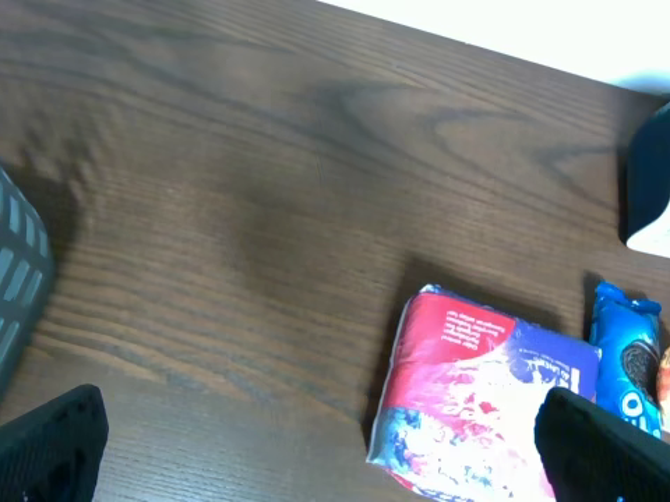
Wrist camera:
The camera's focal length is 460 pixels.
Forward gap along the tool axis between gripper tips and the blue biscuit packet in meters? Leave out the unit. 0.211
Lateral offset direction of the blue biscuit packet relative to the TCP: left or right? right
